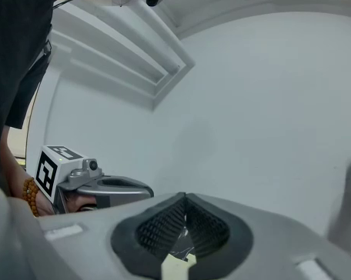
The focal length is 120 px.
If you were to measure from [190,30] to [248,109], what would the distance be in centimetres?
132.8

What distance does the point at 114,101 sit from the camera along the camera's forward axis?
3.278 feet

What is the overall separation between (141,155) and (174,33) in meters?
1.720

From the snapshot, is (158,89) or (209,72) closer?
(209,72)

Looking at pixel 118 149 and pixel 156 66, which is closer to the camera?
pixel 118 149

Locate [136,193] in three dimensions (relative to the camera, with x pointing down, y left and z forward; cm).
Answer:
(8.1, 6.0, 16.5)

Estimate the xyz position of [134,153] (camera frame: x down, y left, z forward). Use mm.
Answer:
(136, 416, 1144)

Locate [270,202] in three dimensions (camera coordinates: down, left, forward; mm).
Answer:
(413, -609, 568)

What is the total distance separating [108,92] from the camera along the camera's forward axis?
95.7 centimetres

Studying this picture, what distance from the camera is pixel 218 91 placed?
0.879m

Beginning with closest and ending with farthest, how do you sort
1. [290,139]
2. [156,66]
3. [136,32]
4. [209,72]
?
[290,139], [136,32], [209,72], [156,66]

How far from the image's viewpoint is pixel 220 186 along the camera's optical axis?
790 mm

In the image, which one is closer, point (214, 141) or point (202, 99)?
point (214, 141)

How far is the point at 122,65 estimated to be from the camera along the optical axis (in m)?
1.040

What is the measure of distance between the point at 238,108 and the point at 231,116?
8.1 cm

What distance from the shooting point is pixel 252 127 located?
70.7 centimetres

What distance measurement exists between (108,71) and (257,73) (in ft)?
4.262

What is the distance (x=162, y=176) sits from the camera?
1130mm

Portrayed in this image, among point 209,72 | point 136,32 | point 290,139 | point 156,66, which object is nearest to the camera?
point 290,139

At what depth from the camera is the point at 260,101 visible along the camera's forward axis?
684 mm

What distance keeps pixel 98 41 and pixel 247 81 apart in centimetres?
135.2

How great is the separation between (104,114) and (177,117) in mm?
662

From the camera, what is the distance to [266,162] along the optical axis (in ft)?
2.063
